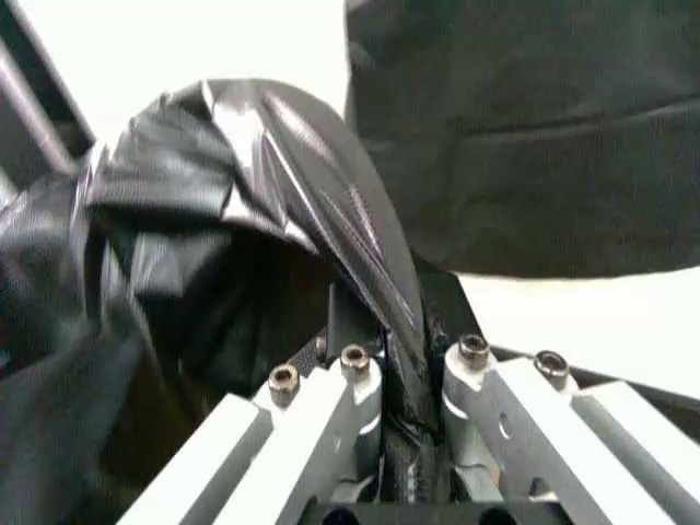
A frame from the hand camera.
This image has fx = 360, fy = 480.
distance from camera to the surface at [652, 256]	296 millimeters
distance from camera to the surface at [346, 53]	305 millimeters
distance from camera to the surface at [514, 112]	273 millimeters
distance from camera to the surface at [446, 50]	269 millimeters
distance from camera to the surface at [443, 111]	291 millimeters
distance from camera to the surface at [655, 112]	245 millimeters
